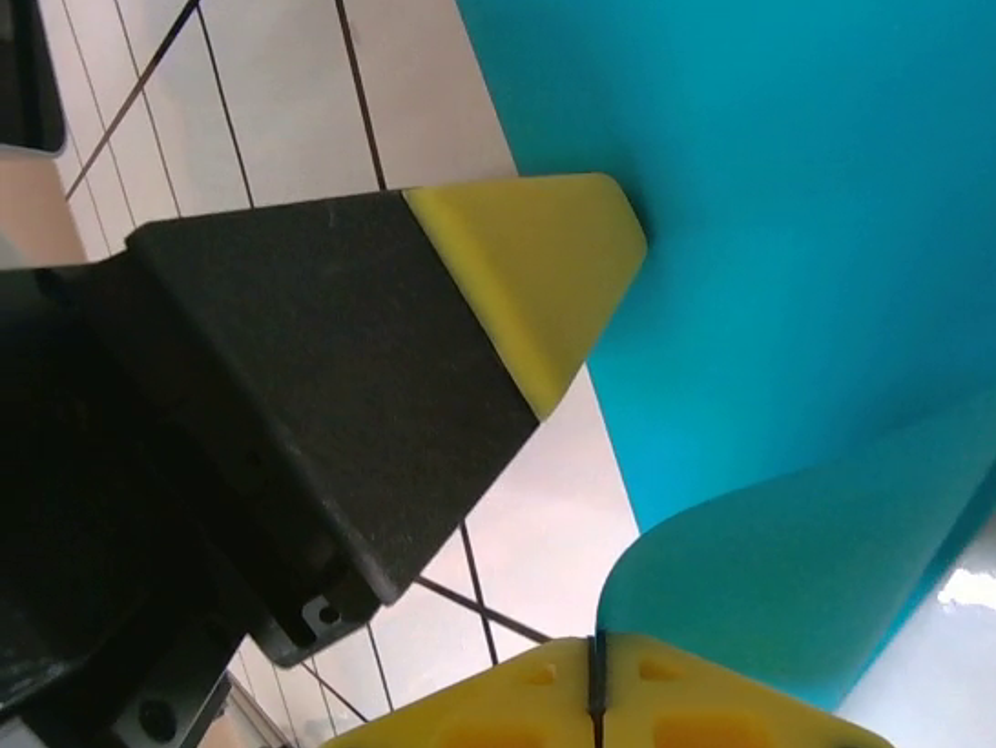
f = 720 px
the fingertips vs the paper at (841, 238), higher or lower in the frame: lower
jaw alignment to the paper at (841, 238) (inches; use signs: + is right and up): (1, 2)
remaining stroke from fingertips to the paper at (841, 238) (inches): 1
